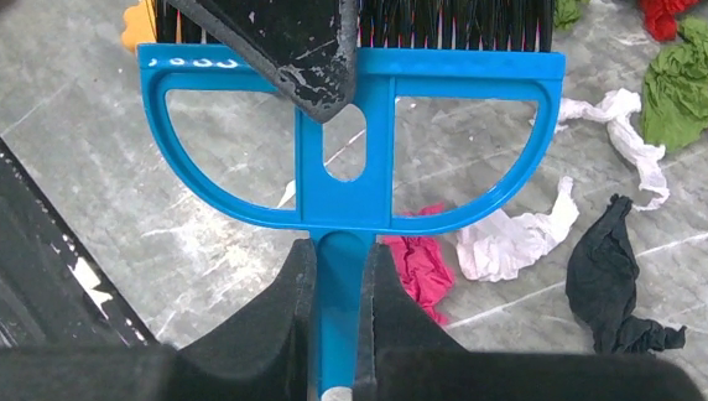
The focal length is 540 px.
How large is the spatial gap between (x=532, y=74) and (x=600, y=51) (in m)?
0.193

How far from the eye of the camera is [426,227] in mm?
143

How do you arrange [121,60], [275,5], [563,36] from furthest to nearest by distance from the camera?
[121,60], [563,36], [275,5]

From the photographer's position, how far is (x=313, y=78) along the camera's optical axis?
0.122 metres

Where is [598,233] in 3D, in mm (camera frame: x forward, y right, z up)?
(268, 124, -16)

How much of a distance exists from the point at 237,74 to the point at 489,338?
0.677 feet

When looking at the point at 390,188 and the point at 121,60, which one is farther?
the point at 121,60

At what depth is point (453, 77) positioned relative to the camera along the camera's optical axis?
0.421 feet

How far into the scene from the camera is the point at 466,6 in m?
0.123

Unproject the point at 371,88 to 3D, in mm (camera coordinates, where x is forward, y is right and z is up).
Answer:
(134, 5, 28)

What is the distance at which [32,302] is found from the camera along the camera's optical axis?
313mm

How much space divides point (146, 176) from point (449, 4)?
0.236m

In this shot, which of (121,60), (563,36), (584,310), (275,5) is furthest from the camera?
(121,60)

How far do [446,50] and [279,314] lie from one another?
7.3 centimetres

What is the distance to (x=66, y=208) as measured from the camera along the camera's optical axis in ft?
1.035

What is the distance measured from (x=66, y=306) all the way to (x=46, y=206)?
60mm

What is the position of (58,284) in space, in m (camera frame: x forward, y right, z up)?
(0.312, -0.169, -0.048)

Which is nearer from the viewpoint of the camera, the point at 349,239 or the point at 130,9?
the point at 349,239

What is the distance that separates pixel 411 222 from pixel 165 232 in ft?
0.671

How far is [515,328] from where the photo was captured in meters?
0.281

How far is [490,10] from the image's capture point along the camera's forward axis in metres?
0.123

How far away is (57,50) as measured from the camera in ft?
1.061

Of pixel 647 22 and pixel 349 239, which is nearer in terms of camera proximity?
pixel 349 239
